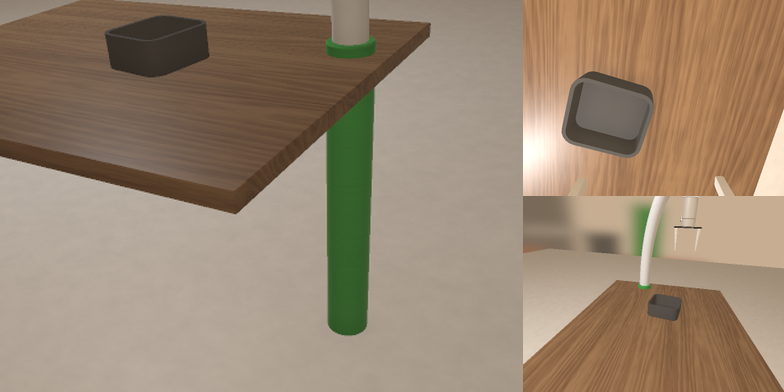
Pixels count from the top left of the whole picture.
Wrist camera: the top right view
Question: How far must the fingertips go to be at the bin? Report lengths in centimetres. Digits only.
Answer: 31.4

